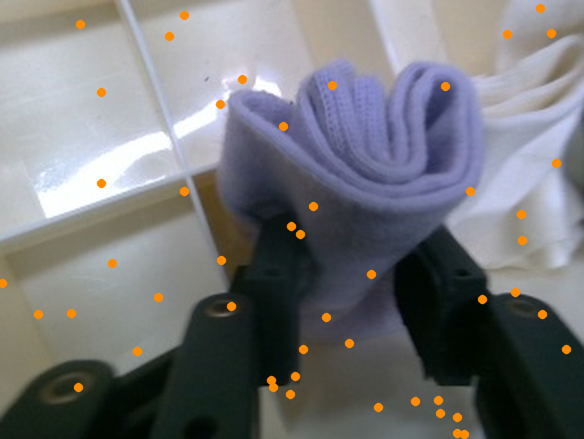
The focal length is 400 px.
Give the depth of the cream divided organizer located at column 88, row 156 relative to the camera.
12.4 centimeters
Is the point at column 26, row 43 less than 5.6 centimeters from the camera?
No
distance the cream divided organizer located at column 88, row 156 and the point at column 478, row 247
12.8 centimeters
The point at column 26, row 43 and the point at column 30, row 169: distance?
3.7 centimeters
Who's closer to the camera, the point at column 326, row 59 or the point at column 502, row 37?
The point at column 502, row 37
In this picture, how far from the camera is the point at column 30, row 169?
12.1 centimeters
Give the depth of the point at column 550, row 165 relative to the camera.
11.1 centimeters
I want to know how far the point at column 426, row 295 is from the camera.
7.7 centimeters
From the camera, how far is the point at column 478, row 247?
12.9 centimeters
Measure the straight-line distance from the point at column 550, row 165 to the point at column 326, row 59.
8.1 centimeters
